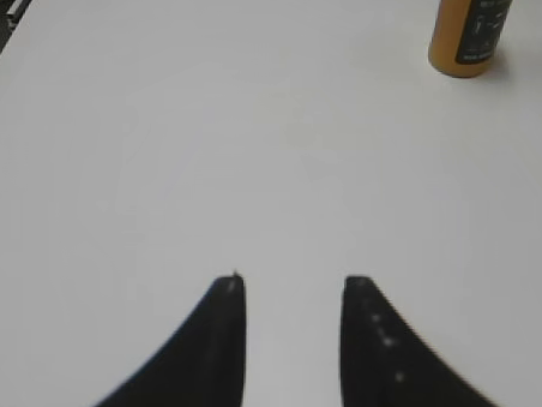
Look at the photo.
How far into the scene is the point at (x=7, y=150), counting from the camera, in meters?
0.474m
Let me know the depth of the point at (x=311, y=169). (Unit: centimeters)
44.2cm
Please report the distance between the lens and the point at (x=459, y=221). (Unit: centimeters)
40.5cm
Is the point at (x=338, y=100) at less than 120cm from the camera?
yes
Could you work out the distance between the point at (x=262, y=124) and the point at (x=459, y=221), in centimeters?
17.2cm
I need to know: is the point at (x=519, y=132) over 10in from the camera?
yes
